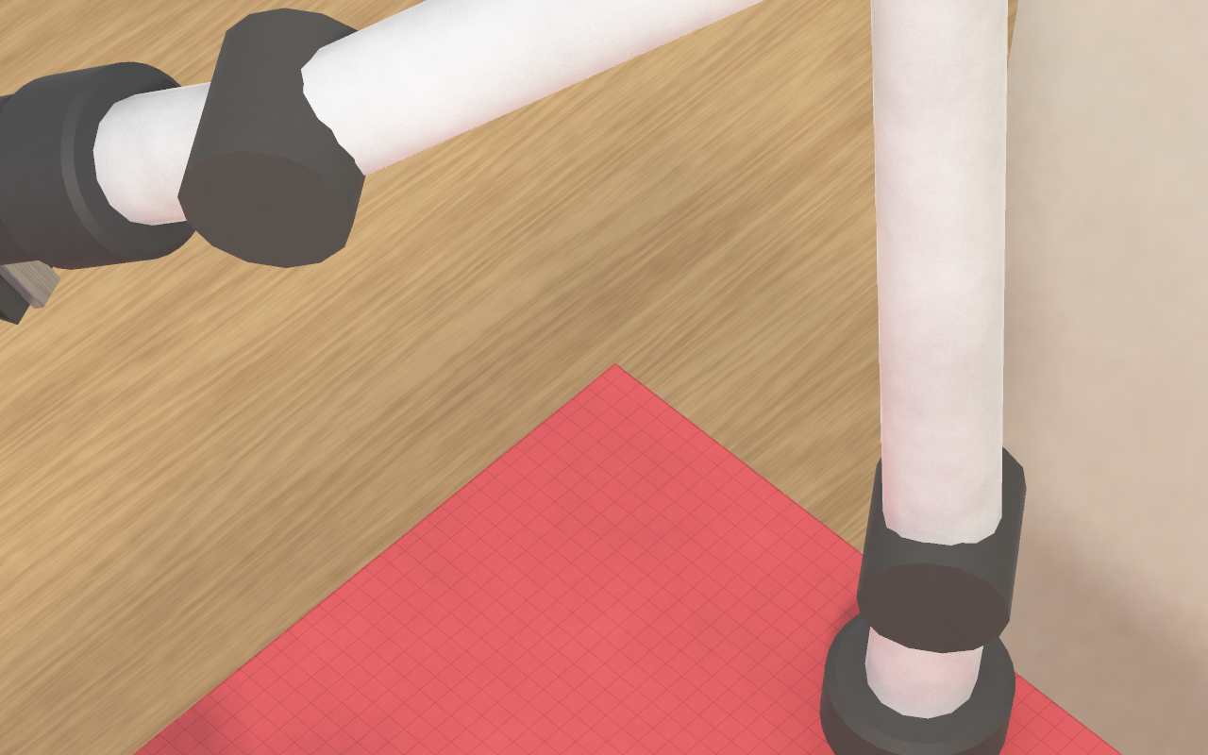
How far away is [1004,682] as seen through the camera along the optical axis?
168.9 cm

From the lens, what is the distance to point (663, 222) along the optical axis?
9.293 feet

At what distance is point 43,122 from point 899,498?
349mm

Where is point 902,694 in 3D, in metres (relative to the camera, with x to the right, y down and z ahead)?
(0.115, 0.122, 1.668)

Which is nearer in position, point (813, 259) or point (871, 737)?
point (871, 737)

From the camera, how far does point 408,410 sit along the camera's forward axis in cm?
273.2

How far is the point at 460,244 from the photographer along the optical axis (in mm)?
2815

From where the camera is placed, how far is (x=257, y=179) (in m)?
1.37

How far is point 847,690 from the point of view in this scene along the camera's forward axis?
5.526 ft

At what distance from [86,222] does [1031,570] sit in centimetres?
89.9

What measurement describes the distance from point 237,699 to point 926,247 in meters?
0.40

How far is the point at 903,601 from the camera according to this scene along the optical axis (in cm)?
160.2

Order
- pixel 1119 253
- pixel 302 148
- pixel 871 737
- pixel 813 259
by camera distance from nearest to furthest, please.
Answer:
pixel 302 148, pixel 871 737, pixel 1119 253, pixel 813 259

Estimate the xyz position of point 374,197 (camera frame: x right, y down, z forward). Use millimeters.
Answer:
(-151, -118, 2837)

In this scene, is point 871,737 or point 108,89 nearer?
point 108,89

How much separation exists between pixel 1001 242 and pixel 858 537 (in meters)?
1.22

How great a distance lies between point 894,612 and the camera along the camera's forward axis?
1.61 metres

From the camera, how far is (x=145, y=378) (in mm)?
2740

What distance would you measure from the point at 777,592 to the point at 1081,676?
1.756ft

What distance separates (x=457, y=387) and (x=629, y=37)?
139.8 cm

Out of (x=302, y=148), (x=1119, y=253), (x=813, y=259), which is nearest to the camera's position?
(x=302, y=148)

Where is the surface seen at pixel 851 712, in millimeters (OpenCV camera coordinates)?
(96, 130, 1679)
